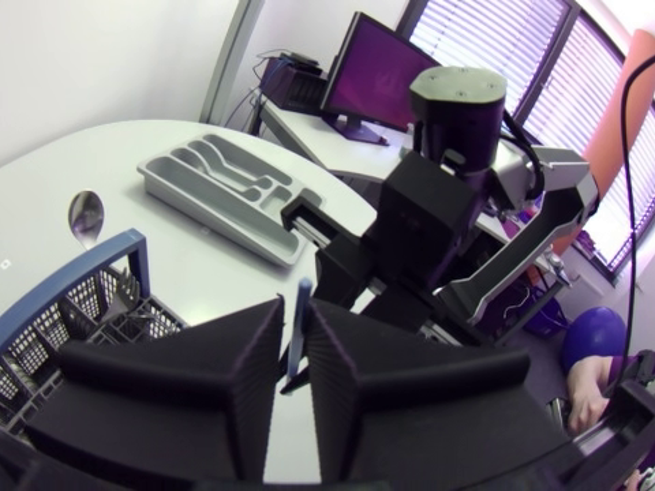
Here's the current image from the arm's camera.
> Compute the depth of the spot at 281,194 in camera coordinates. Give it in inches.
27.7 in.
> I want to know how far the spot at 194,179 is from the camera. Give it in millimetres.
580 mm.
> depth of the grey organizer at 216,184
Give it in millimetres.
576 mm.
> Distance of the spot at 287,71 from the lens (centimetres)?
119.6 cm.
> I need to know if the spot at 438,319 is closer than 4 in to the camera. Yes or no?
No.
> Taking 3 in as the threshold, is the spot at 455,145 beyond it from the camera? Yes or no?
Yes.
